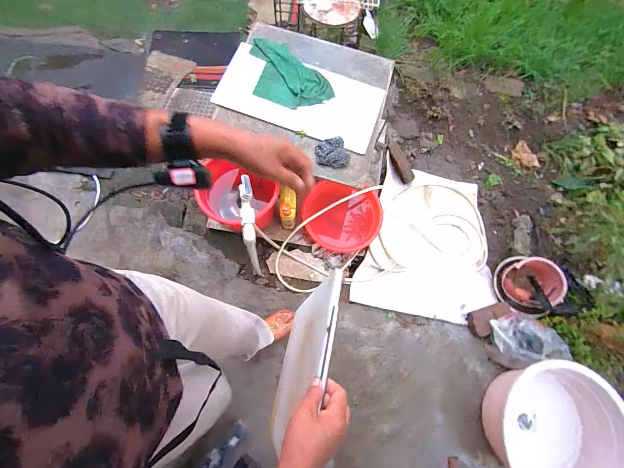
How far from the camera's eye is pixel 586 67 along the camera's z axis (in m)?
1.62

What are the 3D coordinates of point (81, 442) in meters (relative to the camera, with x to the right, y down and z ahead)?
(-0.154, 0.139, 0.192)

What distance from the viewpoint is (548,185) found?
5.402ft

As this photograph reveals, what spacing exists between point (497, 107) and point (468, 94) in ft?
0.60

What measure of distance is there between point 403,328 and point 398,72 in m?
1.43

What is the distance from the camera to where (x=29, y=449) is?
168mm

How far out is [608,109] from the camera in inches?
64.39

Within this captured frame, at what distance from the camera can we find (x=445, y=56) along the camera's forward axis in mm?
1731

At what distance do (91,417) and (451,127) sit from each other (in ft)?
6.43

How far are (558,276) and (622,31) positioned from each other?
1760mm

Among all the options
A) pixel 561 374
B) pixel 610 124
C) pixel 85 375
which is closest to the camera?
pixel 85 375

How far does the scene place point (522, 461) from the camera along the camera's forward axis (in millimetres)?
1106

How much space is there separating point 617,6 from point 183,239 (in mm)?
2892

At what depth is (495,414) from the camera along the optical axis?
3.800 feet

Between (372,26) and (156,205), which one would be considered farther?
(372,26)

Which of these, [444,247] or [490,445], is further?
[444,247]

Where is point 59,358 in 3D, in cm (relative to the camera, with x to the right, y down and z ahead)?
(-16.2, 8.0, 18.3)

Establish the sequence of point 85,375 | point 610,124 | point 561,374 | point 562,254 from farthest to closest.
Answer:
1. point 610,124
2. point 562,254
3. point 561,374
4. point 85,375

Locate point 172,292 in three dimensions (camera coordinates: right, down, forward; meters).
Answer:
(-0.278, 0.117, 0.568)

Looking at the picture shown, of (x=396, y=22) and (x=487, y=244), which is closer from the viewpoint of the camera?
(x=487, y=244)

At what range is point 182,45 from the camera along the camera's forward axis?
172.6cm

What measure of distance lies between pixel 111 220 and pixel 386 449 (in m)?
1.58

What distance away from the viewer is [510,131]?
1.69 meters
